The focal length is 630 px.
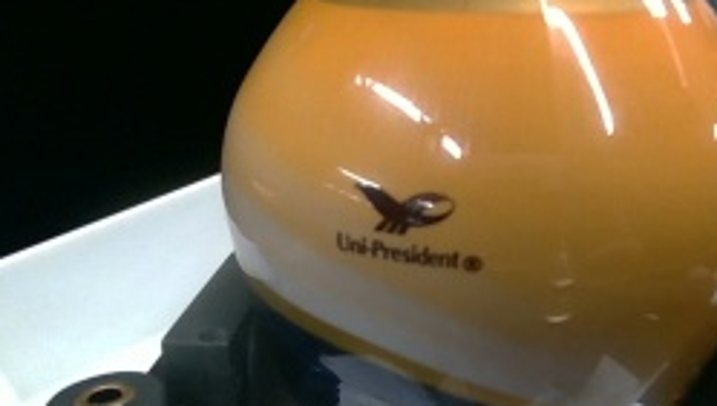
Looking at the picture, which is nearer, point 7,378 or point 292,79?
point 292,79

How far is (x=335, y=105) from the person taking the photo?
0.07 metres

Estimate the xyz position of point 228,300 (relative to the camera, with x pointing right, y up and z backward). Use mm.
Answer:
(-16, -13, -83)

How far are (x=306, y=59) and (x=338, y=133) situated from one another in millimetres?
11

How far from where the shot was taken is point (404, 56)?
0.06m

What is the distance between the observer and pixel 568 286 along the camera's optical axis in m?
0.06

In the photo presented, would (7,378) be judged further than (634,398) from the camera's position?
Yes

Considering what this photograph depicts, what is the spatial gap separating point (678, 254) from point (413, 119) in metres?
0.03

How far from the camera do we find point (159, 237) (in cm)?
34.7

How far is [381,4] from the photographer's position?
0.220 feet

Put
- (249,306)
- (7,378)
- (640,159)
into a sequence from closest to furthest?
1. (640,159)
2. (249,306)
3. (7,378)

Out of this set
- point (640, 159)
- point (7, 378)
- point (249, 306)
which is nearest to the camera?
point (640, 159)

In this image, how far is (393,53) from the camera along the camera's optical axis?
0.06 m

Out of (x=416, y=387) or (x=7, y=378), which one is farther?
(x=7, y=378)

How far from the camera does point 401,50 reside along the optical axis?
2.51 inches

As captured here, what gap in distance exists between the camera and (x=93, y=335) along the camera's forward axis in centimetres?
34.1

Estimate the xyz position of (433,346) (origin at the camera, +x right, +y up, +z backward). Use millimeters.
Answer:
(8, -15, -63)

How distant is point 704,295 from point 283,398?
57mm

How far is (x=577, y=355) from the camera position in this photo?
61 millimetres

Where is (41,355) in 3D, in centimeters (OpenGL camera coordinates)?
(-15.6, -7.7, -32.6)

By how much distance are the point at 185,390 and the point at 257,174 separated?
0.088 ft
